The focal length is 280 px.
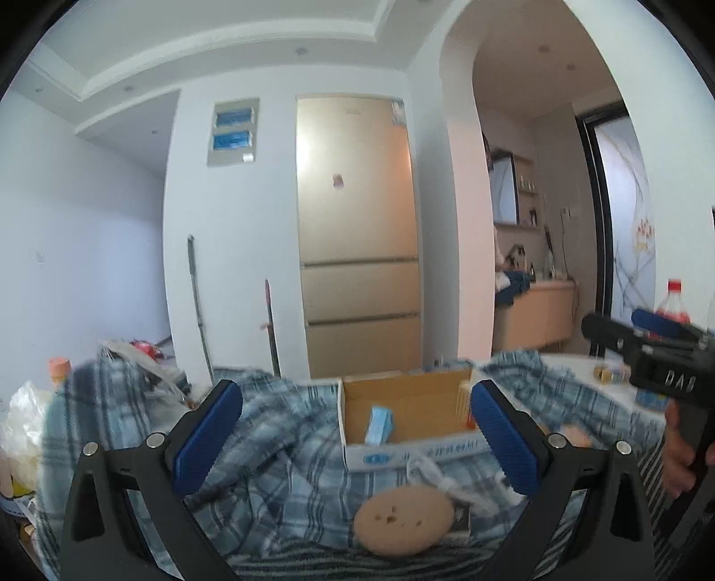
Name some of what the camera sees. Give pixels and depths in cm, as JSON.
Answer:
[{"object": "blue plaid cloth", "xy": [277, 452], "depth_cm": 28.4}, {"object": "light blue pack", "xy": [379, 425], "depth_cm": 27.2}]

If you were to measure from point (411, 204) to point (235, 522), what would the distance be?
123.9cm

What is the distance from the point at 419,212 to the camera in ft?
5.662

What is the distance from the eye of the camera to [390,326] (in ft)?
4.000

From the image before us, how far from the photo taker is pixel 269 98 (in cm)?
142.2

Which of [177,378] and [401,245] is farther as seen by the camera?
[401,245]

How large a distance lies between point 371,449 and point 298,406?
199 mm

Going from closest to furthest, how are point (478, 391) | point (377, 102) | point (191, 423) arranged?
point (191, 423), point (478, 391), point (377, 102)

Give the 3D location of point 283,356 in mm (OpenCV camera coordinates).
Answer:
(-466, 349, 1667)

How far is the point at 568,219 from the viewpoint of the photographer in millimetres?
1634

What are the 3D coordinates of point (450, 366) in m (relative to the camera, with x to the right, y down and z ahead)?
(0.204, 0.144, 0.571)

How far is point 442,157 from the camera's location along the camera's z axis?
1344mm

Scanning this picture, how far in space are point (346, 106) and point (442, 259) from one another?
976 mm

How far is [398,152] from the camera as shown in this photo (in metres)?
1.127

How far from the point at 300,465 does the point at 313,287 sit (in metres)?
0.904

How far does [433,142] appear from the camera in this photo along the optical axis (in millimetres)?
1413

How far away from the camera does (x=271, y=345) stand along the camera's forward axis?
1319 mm
